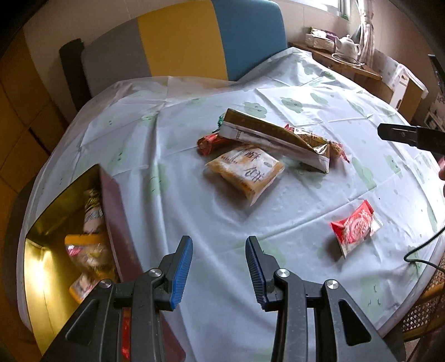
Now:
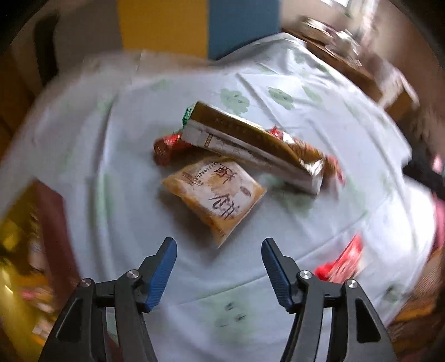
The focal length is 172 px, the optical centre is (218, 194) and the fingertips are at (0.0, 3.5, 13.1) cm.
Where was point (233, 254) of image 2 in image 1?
[263, 212]
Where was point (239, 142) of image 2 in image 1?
[260, 134]
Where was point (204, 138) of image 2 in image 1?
[235, 133]
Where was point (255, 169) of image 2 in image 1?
[275, 153]
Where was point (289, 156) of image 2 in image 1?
[298, 141]
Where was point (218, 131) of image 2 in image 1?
[244, 127]
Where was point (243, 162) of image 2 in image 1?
[265, 148]
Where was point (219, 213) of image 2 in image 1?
[250, 178]
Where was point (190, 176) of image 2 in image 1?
[227, 158]
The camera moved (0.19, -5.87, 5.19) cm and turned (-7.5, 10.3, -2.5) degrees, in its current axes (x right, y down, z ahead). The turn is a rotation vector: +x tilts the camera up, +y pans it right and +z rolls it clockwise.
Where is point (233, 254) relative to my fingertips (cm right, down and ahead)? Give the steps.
Match in image 1: (263, 212)
Lens distortion: small
Corrected for the turn = (263, 212) rotated by (7.5, -10.3, 2.5) degrees = (231, 190)
Shift in y = 190 - 254 = -64 px
Pixels from centre = 190 - 194 = -4 px
Depth = (focal length * move down - pixels from centre * move ahead) / shift = (172 * (-5.87) - (-4) * 5.19) / (-64) = (-1009.64 - (-20.76)) / (-64) = -988.88 / (-64) = 15.5 cm
Right of the camera ~ 1.4 cm
Down from the camera ~ 5.6 cm
From the fingertips = (right, down, depth) - fingertips = (1.4, 5.6, 15.5) - (0.0, 3.5, 13.1) = (1.4, 2.1, 2.4) cm
Between the fingers? no
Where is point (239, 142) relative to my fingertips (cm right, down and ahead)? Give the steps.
Match in image 1: (260, 134)
Lens distortion: too large to triangulate
Estimated depth ~ 16.4 cm
Right of the camera ~ 2.0 cm
Down from the camera ~ -5.2 cm
From the fingertips = (right, down, depth) - fingertips = (2.0, -5.2, 16.4) - (0.0, 3.5, 13.1) = (2.0, -8.7, 3.3) cm
Between the fingers? no
